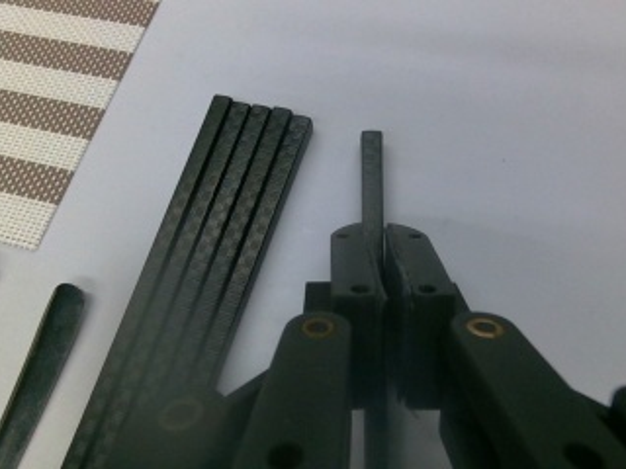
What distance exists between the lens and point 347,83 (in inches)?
5.25

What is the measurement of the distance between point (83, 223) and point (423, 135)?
0.339 ft

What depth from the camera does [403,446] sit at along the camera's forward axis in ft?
0.26

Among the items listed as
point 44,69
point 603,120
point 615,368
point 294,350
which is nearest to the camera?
point 294,350

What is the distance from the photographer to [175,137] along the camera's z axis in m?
0.13

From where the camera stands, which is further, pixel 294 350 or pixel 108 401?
pixel 108 401

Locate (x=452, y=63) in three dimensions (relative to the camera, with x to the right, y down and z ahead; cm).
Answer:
(4.4, -5.4, 13.1)

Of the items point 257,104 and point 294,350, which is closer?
point 294,350

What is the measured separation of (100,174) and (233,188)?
4.4 centimetres

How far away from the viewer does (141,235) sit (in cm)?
12.5

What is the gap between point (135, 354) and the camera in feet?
0.36

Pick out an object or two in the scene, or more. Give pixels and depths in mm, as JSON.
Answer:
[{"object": "single chopstick", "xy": [372, 176], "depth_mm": 119}]

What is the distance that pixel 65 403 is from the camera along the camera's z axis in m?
0.11

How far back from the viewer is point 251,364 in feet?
0.36

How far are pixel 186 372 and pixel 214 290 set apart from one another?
0.02m

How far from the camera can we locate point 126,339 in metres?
0.11

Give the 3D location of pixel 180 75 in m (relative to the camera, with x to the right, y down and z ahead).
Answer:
(-0.043, -0.052, 0.141)

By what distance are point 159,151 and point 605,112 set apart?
0.442 feet
